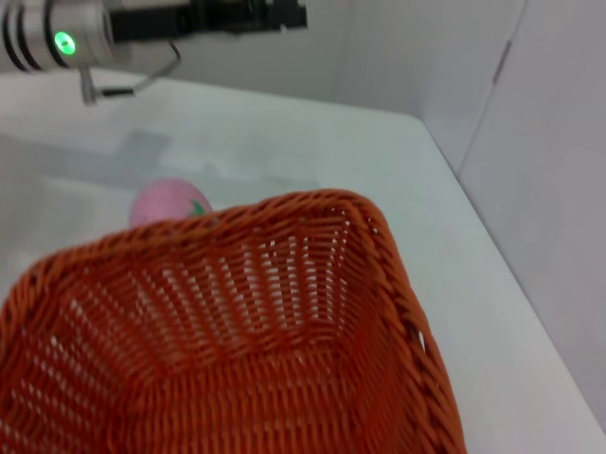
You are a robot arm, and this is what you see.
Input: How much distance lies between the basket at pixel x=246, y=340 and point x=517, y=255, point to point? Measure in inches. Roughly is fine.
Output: 11in
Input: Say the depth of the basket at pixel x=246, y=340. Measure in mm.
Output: 417mm
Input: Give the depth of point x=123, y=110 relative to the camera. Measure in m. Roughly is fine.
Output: 0.73m
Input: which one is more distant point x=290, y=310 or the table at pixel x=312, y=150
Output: The table at pixel x=312, y=150
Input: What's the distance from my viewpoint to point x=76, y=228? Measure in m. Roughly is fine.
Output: 0.52m
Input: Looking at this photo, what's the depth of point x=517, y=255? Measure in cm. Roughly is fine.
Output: 53cm
